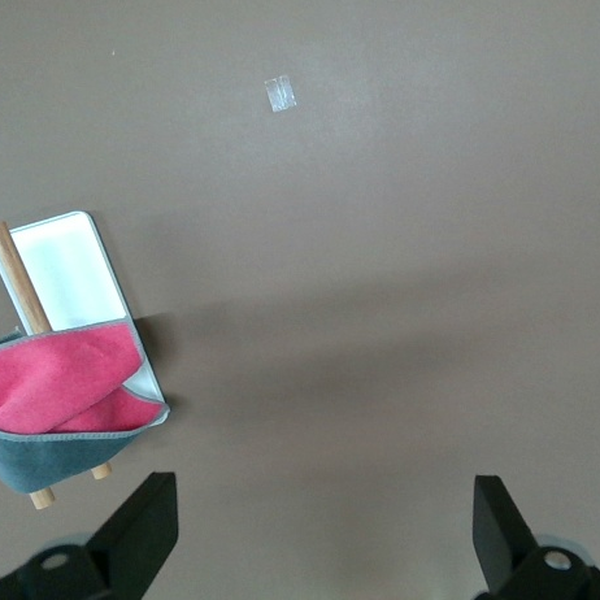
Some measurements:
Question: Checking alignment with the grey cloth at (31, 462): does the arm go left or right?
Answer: Pretty sure it's left.

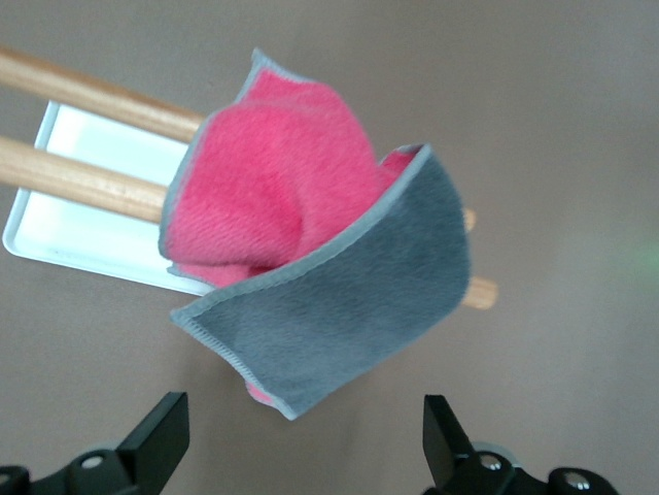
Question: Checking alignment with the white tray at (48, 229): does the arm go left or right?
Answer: Pretty sure it's left.

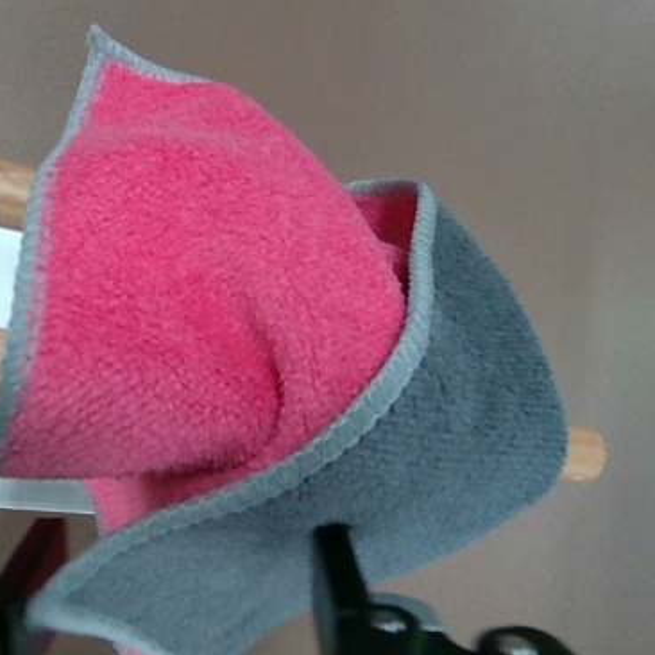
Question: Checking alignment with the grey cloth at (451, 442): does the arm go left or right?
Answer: Pretty sure it's right.

